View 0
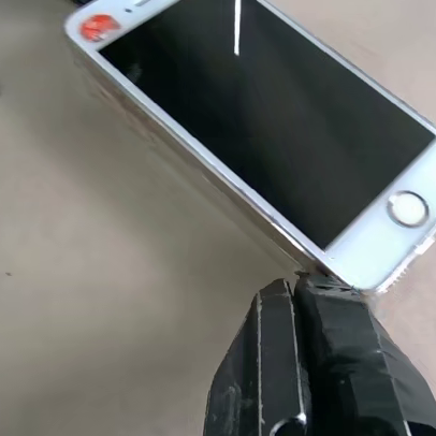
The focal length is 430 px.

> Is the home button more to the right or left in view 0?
right
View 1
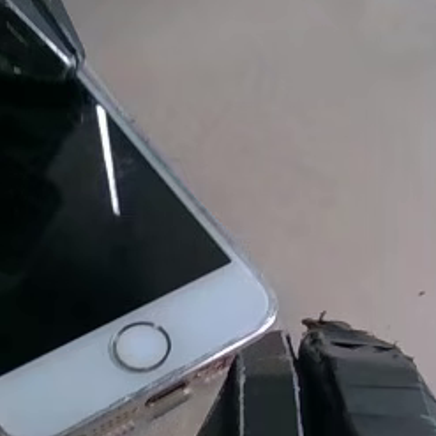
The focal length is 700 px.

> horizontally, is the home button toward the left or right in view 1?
left
